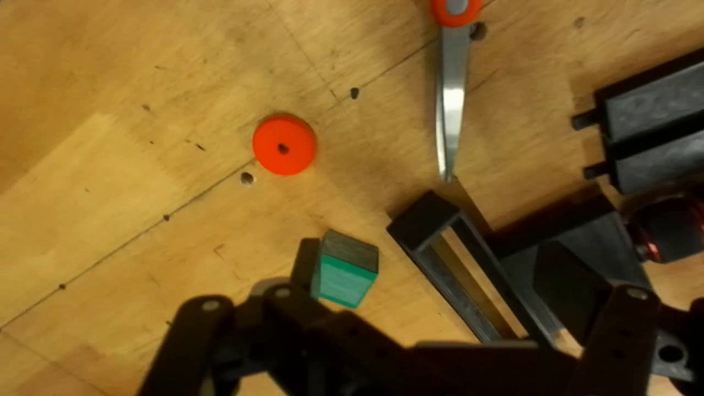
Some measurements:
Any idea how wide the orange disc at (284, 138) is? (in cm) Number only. 3.7
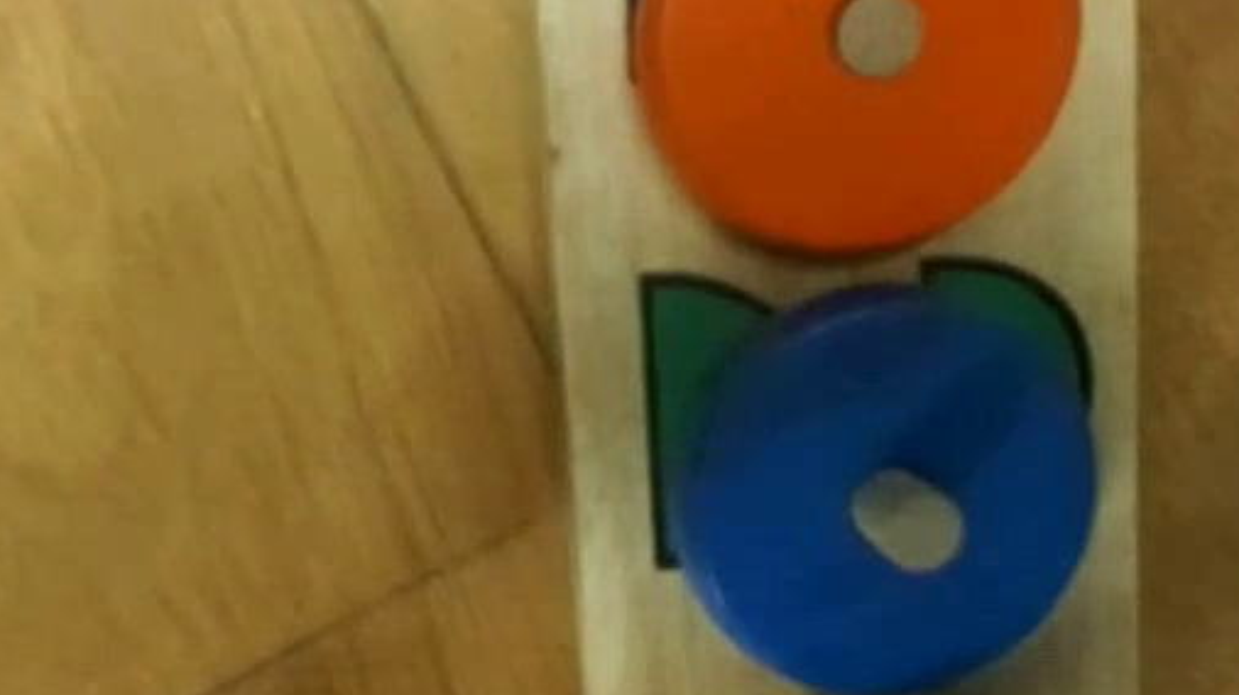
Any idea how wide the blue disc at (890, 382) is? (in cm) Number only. 3.6
